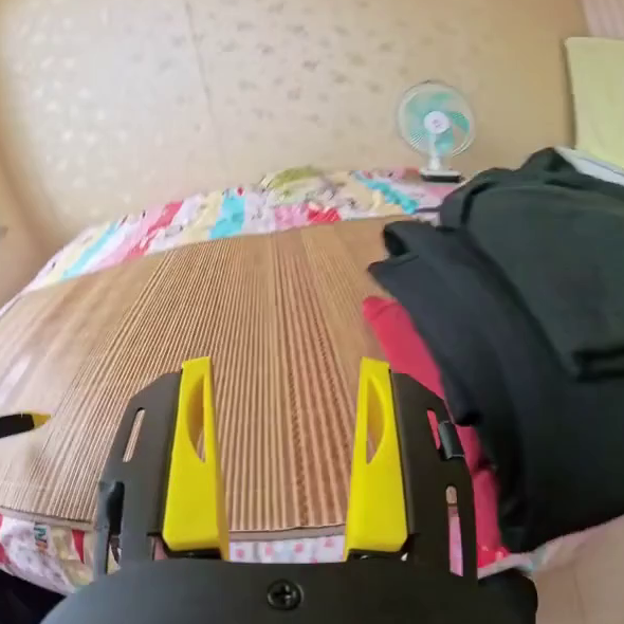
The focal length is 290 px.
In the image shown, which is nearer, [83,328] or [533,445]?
[533,445]

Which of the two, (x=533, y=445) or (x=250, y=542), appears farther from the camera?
(x=250, y=542)

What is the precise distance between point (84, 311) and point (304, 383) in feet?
2.30

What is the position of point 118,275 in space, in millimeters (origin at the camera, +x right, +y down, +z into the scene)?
(-632, -145, 858)

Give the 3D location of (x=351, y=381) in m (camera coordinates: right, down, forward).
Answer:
(0.056, 0.095, 0.403)

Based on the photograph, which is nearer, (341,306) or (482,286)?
(482,286)

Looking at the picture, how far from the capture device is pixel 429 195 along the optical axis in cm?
127.6

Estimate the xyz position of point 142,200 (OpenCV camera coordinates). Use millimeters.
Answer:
(-1027, -739, 1618)

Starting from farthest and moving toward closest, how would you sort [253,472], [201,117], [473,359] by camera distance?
[201,117]
[253,472]
[473,359]

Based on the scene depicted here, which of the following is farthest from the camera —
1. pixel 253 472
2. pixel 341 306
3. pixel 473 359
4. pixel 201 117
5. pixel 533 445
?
pixel 201 117

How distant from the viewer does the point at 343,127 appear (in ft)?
5.20

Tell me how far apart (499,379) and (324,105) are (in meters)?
1.81

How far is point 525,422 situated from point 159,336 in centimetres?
58.9

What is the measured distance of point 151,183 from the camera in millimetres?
1584

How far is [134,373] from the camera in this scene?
1.481ft

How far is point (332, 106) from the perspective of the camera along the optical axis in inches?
59.74

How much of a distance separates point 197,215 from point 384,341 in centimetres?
121.8

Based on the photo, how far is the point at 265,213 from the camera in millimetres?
1214

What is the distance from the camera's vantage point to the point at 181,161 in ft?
5.11

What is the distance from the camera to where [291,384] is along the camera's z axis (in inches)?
16.18

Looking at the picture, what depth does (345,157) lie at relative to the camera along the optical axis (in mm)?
1673

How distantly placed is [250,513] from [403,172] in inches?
71.97

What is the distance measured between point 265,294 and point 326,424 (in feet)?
1.19
